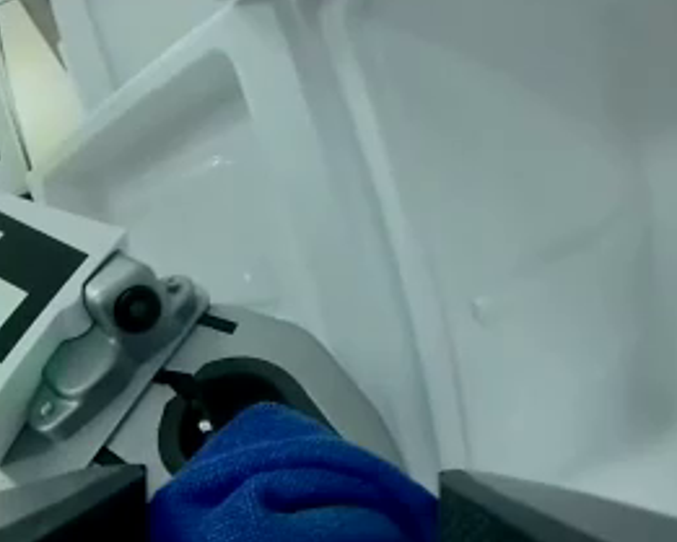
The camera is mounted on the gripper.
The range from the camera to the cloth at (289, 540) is 7 cm.
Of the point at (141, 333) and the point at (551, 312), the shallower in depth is the point at (141, 333).
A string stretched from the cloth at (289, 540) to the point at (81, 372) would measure 9 cm.
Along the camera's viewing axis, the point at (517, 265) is 20 cm out.
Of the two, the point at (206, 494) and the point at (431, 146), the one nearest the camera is the point at (206, 494).
